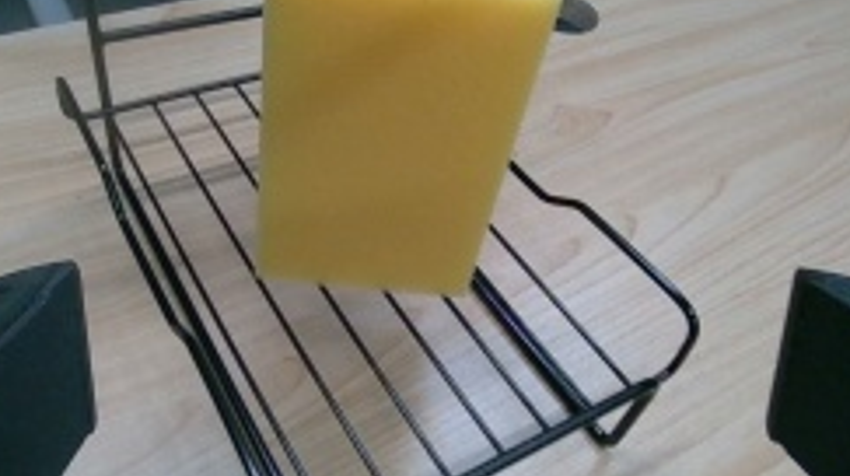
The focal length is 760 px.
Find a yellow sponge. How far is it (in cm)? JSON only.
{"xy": [411, 1], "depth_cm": 17.6}
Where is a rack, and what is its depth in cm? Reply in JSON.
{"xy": [386, 393], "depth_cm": 26.5}
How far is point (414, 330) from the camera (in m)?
0.277
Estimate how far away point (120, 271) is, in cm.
28.6
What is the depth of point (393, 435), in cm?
25.4
